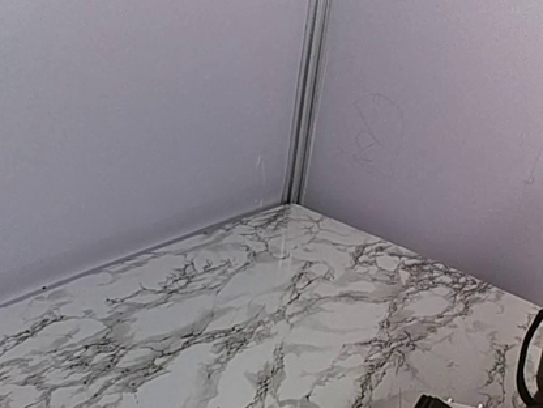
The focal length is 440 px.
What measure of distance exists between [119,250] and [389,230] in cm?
49.5

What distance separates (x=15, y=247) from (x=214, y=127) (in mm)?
369

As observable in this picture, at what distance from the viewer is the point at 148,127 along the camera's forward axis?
62.0 centimetres

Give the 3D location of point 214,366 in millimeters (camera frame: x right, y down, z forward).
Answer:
(-60, 167, 431)

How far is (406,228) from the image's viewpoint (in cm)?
80.2

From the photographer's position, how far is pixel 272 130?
83.9 centimetres

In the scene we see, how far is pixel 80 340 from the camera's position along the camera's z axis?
441 millimetres

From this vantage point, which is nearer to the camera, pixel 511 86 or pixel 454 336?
pixel 454 336

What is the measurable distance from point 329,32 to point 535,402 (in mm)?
744

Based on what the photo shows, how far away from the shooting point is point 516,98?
0.62 metres

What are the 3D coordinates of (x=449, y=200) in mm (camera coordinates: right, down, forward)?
(314, -10, 737)

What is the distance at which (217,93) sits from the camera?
0.70 m

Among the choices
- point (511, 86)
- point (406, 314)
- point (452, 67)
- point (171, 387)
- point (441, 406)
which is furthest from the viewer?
point (452, 67)

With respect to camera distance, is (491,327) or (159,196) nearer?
(491,327)

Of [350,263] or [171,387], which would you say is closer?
[171,387]

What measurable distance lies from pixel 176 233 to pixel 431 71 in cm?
51.1

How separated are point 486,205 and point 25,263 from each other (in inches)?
28.28

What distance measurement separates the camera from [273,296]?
1.864ft

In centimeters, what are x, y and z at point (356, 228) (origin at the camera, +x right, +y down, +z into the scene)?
(17.1, 4.7, 87.0)

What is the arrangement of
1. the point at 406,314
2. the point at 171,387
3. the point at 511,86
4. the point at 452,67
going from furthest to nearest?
the point at 452,67, the point at 511,86, the point at 406,314, the point at 171,387

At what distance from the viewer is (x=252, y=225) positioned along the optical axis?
2.539ft

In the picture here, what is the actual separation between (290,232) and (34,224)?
42.0 cm

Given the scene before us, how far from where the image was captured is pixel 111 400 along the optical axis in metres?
0.37
